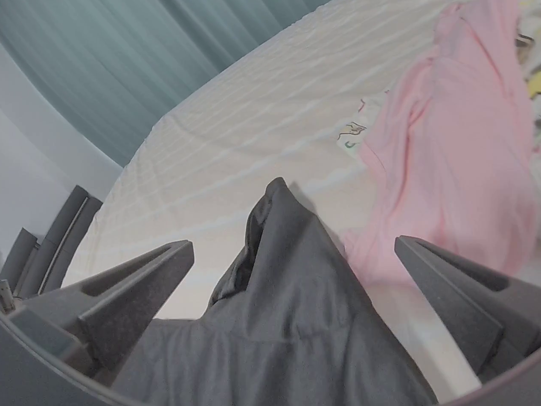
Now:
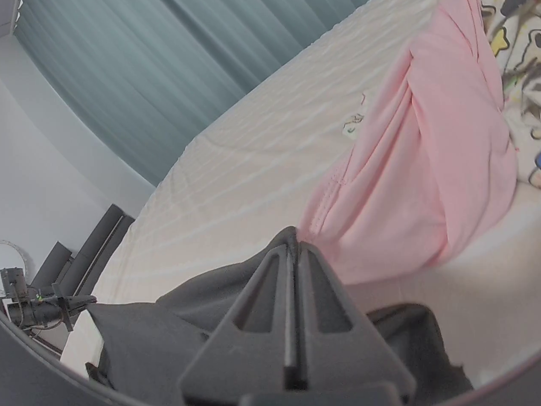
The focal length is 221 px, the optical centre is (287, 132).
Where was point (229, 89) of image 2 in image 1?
[201, 66]
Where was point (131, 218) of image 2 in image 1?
[96, 201]
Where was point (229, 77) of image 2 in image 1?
[202, 54]
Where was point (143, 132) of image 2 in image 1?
[108, 110]
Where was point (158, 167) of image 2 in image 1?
[124, 147]
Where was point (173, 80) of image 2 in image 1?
[140, 55]
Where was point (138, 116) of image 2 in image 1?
[103, 92]
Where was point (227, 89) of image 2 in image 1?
[200, 67]
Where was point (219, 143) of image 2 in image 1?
[190, 129]
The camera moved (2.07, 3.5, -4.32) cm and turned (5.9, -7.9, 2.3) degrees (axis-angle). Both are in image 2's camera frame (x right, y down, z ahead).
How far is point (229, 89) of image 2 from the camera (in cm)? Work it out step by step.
Same point in image 1: (201, 66)
Lens distortion: small
Without the rotation = (201, 66) rotated by (-5.9, 7.9, -2.3) degrees = (234, 95)
Shift in y = 95 − 89 = 6 px, too small to triangulate
Depth by eye ≈ 153.4 cm
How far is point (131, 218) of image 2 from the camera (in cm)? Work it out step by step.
Same point in image 1: (96, 201)
Lens distortion: too large to triangulate
Depth by eye ≈ 187.8 cm
